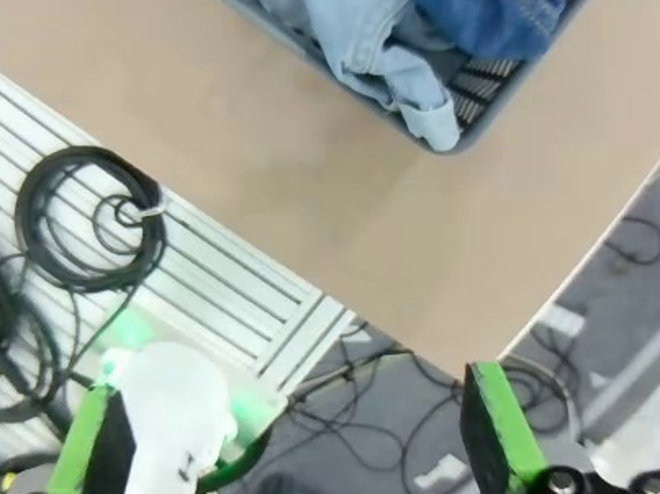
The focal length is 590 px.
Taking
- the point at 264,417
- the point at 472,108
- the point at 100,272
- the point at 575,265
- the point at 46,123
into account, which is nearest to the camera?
the point at 472,108

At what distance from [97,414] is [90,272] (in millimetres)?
585

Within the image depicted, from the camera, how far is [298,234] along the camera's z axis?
497 millimetres

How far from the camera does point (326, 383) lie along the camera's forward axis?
155.6 cm

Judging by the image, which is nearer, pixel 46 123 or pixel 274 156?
pixel 274 156

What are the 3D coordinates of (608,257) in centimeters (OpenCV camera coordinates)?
(70.7, 2.8, 140.6)

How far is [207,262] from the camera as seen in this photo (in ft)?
2.138

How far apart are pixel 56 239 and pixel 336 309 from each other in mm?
335

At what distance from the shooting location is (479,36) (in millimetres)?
299

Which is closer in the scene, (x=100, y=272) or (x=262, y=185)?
(x=262, y=185)

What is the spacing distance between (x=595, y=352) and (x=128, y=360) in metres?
1.276

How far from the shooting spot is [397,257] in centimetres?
50.3

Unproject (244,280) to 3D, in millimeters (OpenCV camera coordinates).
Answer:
(-95, 37, 659)

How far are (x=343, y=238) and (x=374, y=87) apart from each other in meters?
0.189

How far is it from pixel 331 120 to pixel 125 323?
14.63 inches

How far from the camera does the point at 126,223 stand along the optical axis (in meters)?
0.622

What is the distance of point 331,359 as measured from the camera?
5.035 feet

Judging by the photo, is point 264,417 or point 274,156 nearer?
point 274,156

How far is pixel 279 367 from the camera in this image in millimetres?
697

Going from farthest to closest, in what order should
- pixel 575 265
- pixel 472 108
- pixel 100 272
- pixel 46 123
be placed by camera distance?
pixel 100 272, pixel 46 123, pixel 575 265, pixel 472 108

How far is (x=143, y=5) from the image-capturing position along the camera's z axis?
17.13 inches

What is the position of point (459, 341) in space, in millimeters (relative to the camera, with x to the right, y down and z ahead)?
(117, 85, 528)

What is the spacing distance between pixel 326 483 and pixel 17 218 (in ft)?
4.390
